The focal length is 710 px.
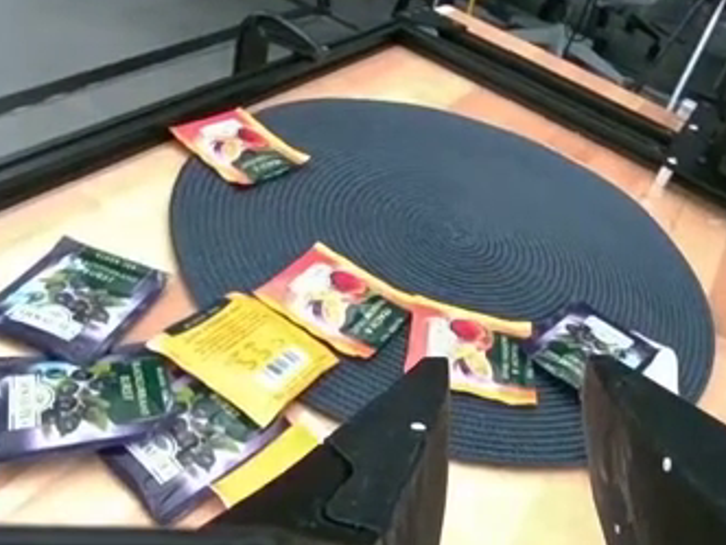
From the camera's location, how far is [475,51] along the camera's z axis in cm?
76.5

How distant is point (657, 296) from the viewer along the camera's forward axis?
496mm

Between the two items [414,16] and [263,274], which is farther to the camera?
[414,16]

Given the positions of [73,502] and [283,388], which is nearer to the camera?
[73,502]

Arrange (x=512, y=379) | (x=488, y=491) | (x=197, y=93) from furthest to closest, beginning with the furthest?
(x=197, y=93) → (x=512, y=379) → (x=488, y=491)

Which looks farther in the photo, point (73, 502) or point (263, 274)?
point (263, 274)

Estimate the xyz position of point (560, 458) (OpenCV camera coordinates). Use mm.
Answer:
(105, 98, 364)

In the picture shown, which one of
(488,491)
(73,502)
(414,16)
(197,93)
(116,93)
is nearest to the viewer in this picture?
(73,502)

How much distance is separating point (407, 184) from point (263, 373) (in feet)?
0.744

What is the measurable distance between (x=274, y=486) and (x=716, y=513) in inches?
1.62

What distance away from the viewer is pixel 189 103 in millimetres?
533

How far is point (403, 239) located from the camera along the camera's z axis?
1.588 feet

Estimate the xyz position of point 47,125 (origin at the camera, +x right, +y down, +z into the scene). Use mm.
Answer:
(-858, -402, 2043)

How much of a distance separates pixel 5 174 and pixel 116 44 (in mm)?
2256

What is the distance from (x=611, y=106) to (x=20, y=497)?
2.104ft

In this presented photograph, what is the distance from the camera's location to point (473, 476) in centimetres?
35.0

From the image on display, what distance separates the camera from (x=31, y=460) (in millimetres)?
308

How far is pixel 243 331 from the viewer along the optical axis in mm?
380

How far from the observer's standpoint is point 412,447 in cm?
7.5

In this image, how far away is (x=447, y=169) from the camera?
569 mm

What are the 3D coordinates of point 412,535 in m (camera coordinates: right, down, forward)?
(0.005, 0.027, 0.073)

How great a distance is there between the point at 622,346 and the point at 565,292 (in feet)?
0.209
